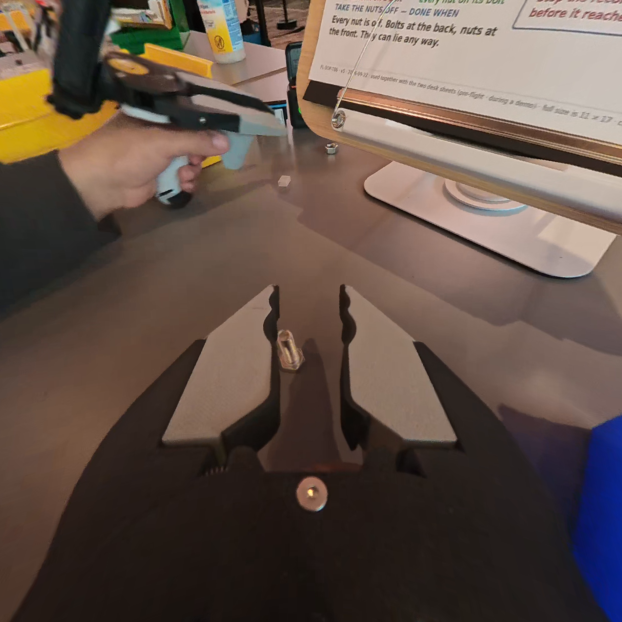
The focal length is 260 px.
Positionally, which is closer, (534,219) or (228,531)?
(228,531)

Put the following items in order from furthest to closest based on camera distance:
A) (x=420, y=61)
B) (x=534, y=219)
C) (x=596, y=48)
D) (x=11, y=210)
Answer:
(x=534, y=219) → (x=11, y=210) → (x=420, y=61) → (x=596, y=48)

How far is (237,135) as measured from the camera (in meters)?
0.268

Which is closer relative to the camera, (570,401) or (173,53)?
(570,401)

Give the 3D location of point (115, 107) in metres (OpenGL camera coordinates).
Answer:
(-0.206, 0.215, -0.279)

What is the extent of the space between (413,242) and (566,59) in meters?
0.136

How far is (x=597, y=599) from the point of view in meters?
0.101

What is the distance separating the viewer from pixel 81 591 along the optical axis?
39 millimetres

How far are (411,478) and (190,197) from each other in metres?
0.350

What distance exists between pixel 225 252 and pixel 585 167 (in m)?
0.266

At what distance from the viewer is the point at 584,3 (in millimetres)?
130

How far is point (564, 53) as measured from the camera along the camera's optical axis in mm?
138

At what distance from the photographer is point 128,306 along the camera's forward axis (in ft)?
0.773

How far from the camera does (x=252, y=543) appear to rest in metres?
0.043

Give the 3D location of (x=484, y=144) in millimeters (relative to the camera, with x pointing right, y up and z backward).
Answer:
(106, 102, -162)

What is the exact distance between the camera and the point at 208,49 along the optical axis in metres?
0.825

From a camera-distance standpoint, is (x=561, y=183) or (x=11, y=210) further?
(x=11, y=210)

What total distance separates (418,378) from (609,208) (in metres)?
0.142

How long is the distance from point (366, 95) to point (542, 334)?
21.9 centimetres

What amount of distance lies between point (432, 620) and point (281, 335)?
0.478 ft

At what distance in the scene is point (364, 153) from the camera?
1.188 feet

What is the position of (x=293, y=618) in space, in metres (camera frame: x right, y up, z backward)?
(-0.002, -0.043, -0.037)

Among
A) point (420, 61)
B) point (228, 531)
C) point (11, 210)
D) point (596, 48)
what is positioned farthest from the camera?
point (11, 210)
